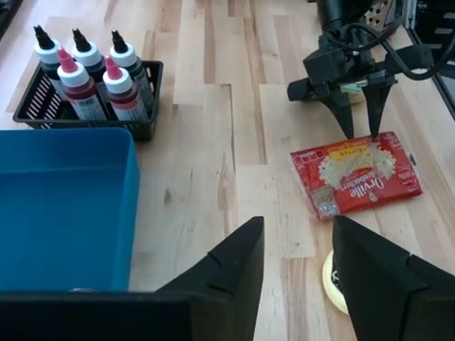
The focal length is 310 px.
If this photo were rotated 360 degrees, which side would the red snack bag at (x=355, y=171) be on, left or right? Answer: right
Would you agree or disagree that, from the camera's view, the small dark bottle at (x=128, y=61) is not on the gripper's left? Answer: disagree
